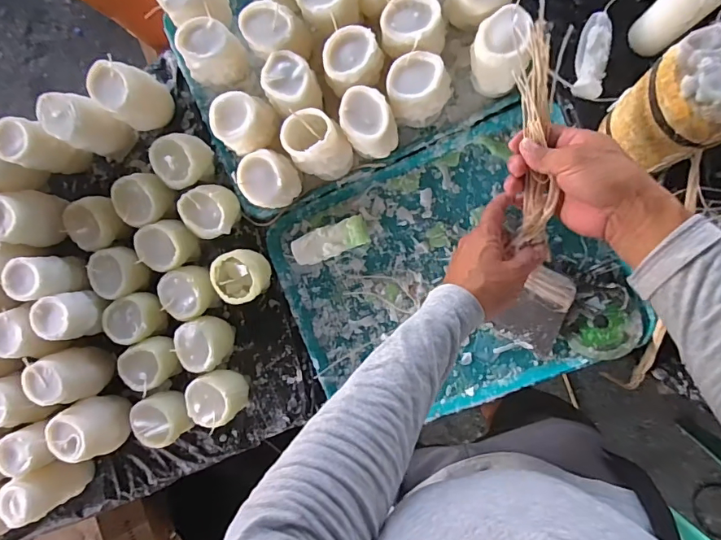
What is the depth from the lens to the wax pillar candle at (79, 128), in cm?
62.8
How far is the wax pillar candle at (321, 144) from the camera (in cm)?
58.4
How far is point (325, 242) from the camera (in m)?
0.612
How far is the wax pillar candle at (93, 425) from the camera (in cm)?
63.2
